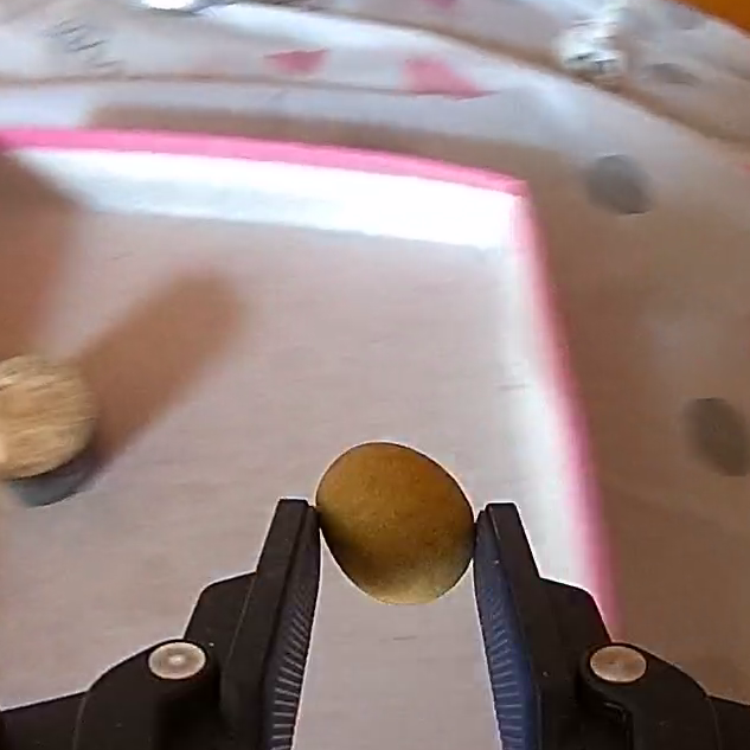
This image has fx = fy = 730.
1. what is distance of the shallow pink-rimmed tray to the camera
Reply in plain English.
Close to 0.216 m.
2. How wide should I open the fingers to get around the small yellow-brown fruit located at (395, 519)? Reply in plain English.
I'd put it at 0.023 m.
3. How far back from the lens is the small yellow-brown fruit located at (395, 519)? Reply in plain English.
I'd say 0.108 m.
